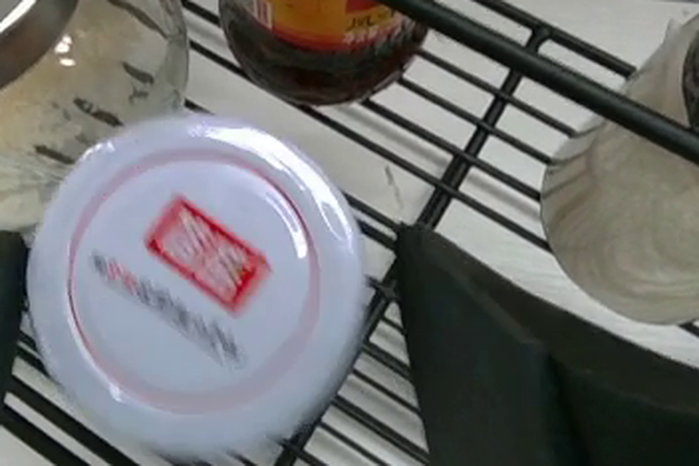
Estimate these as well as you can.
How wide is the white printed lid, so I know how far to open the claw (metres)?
~0.060 metres
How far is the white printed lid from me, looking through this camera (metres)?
~0.138 metres
